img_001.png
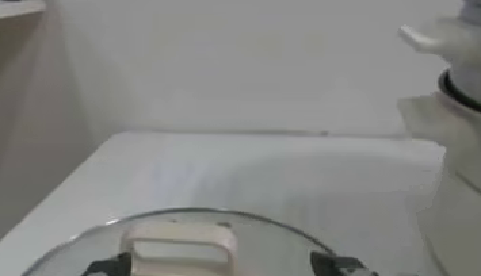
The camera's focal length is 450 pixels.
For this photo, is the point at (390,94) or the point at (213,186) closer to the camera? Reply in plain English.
Closer: the point at (213,186)
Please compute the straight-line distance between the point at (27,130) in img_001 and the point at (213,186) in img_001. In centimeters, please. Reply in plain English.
My estimate is 40.0 cm.
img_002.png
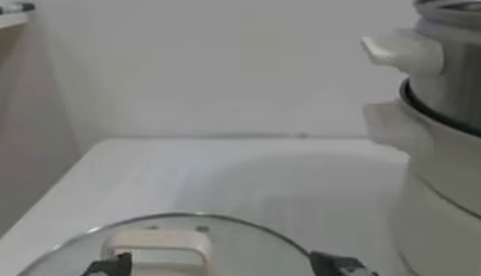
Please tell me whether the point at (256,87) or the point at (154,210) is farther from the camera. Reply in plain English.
Probably the point at (256,87).
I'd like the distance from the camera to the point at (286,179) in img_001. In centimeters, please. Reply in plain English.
The point at (286,179) in img_001 sits about 54.7 cm away.
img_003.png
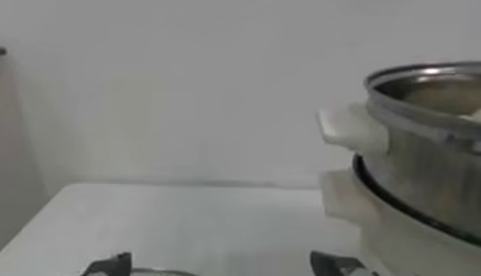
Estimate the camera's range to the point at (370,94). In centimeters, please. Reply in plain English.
It's about 34.8 cm away.
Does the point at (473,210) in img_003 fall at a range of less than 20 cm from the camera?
no
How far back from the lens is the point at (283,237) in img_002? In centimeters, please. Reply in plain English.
Close to 43.5 cm.
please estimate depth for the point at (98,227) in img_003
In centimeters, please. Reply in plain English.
I'd say 57.4 cm.
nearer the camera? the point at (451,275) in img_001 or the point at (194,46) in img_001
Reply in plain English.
The point at (451,275) in img_001 is the nearer one.
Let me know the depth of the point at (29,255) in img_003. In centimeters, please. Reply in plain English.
Its depth is about 50.6 cm.
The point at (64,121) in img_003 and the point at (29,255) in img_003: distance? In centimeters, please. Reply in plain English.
Somewhere around 25.5 cm.
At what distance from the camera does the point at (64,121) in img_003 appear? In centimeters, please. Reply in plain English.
About 69.6 cm.
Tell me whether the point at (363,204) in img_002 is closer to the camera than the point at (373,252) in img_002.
no
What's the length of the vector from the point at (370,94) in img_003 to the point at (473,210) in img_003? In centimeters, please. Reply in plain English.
Roughly 11.4 cm.
